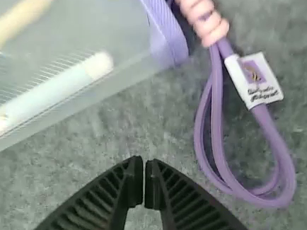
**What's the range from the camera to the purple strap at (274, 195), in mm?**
Roughly 170 mm.

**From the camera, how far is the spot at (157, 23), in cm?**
Roughly 15.7 cm.

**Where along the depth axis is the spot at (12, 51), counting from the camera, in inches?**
Roughly 7.5 in.

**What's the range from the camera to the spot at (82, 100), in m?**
Roughly 0.183 m.

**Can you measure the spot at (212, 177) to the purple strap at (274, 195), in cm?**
Roughly 3.5 cm.

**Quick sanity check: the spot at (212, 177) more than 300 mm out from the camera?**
No.

